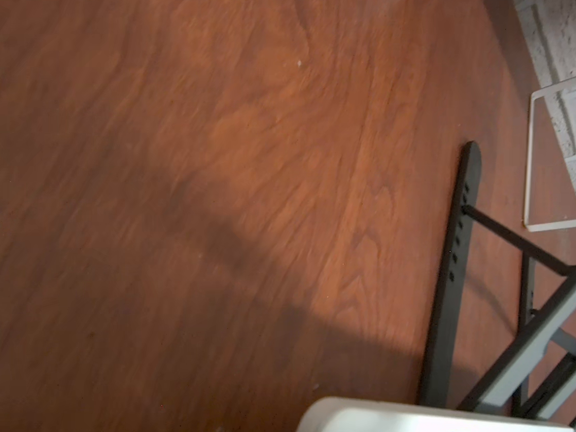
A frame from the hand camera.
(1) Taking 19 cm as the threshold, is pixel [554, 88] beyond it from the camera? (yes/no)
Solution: Yes.
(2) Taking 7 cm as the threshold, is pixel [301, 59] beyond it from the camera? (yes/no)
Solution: Yes.
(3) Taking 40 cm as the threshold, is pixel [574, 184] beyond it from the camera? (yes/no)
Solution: Yes.
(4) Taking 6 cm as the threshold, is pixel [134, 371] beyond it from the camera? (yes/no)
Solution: Yes.
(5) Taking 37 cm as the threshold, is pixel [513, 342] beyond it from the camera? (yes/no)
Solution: No.
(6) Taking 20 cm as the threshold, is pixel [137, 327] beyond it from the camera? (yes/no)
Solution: No.
